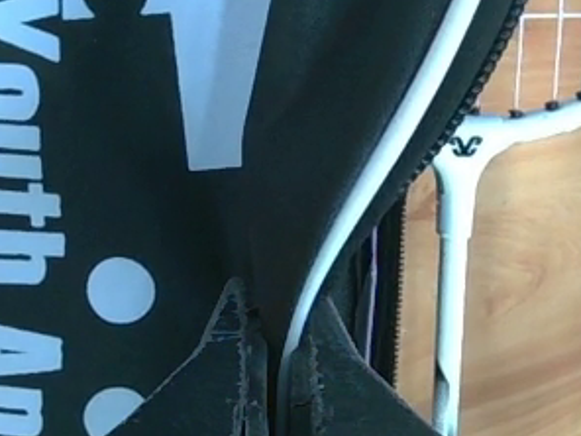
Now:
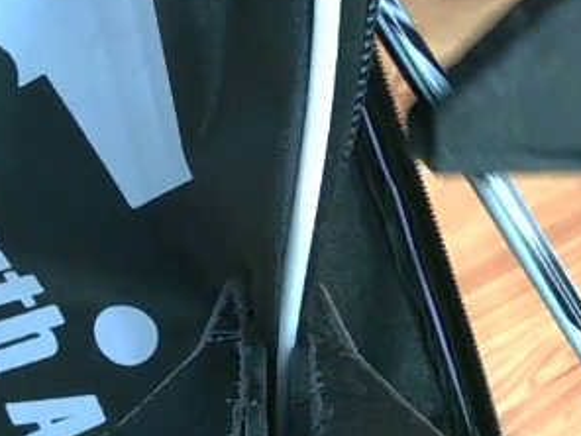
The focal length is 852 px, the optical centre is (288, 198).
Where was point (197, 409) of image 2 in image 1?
on the gripper
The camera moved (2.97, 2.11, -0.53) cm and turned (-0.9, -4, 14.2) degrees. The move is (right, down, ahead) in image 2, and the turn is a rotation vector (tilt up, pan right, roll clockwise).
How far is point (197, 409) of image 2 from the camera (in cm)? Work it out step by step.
Match in image 1: it moves with the camera, so can't triangulate
Estimated depth ~ 9.0 cm
